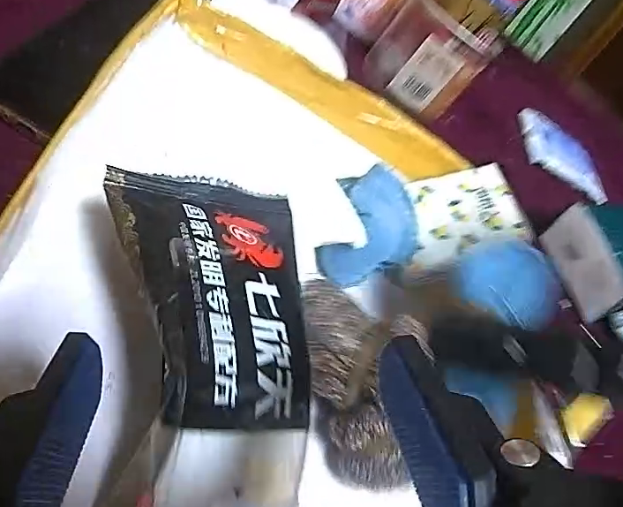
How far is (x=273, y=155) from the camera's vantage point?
26.3 centimetres

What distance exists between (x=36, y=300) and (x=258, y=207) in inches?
3.32

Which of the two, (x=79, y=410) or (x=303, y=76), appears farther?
(x=303, y=76)

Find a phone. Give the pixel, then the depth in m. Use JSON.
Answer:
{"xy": [64, 60], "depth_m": 0.239}

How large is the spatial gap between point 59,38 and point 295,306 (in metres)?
0.192

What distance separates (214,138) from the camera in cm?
24.5

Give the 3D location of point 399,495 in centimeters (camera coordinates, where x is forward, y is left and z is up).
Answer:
(21.0, -3.9, -10.1)

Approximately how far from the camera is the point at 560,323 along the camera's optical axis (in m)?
0.376

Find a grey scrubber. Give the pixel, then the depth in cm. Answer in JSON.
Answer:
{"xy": [338, 369], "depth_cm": 20.9}

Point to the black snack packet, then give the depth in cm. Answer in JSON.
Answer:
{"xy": [223, 325], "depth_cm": 15.1}

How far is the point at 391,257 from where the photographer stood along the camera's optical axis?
9.60 inches

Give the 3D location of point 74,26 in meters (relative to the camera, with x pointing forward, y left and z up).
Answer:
(0.256, 0.127, 0.122)

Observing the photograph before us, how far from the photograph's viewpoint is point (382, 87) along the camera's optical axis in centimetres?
41.3

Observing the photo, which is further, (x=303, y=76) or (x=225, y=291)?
(x=303, y=76)

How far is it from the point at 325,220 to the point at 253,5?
0.226 meters

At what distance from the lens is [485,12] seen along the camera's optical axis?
0.359m

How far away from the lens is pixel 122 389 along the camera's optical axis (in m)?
0.166

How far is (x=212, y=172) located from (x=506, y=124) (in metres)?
0.400

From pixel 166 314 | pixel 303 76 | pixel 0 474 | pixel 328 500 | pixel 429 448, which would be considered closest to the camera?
pixel 0 474

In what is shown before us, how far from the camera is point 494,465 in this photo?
0.083 m

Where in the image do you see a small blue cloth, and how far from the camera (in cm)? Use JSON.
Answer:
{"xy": [373, 228], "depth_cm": 24.0}
